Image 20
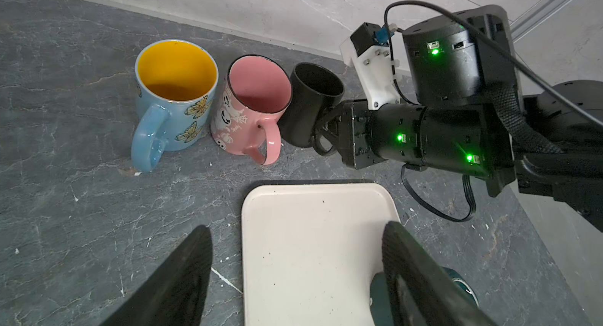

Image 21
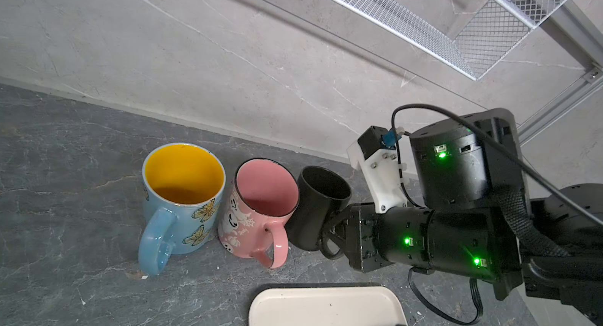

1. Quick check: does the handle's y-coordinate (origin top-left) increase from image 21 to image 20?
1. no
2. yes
1
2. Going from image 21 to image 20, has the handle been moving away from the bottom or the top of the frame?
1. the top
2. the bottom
2
